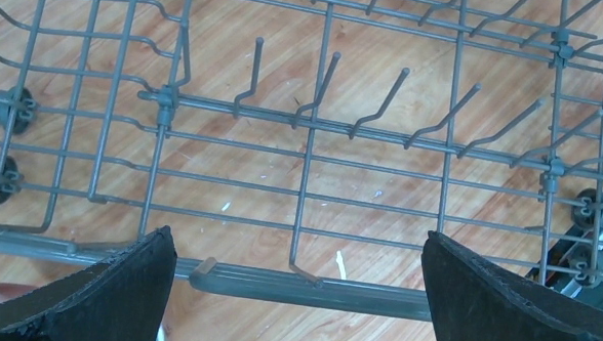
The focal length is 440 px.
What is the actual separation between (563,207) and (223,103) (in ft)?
1.01

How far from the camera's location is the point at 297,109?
1.226ft

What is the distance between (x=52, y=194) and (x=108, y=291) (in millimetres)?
282

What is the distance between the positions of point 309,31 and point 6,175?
26.6 cm

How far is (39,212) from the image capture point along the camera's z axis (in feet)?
1.11

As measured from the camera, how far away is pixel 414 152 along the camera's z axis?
0.38 m

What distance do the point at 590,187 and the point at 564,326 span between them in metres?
0.39

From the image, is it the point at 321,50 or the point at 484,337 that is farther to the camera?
the point at 321,50

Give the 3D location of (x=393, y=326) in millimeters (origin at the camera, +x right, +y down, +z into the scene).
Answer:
(74, 126, 353)

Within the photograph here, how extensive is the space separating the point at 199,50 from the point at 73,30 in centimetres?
10.2

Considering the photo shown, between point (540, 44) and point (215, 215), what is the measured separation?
11.91 inches

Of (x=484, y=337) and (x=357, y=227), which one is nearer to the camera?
(x=484, y=337)

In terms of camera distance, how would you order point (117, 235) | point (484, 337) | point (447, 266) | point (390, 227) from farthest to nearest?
1. point (390, 227)
2. point (117, 235)
3. point (447, 266)
4. point (484, 337)

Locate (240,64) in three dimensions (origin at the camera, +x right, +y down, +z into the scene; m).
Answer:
(-0.051, -0.089, 0.374)

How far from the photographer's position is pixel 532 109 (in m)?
0.32

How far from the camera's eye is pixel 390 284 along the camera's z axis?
1.176 feet

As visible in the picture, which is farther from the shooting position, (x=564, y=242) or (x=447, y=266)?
(x=564, y=242)

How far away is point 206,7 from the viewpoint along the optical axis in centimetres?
37.8

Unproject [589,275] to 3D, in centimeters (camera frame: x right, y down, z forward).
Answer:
(24.6, 9.0, 37.2)

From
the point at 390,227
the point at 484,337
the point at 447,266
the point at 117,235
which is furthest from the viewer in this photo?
the point at 390,227

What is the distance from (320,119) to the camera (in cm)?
36.9

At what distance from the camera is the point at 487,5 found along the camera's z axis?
0.41 m

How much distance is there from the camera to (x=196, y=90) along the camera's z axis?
1.201 ft
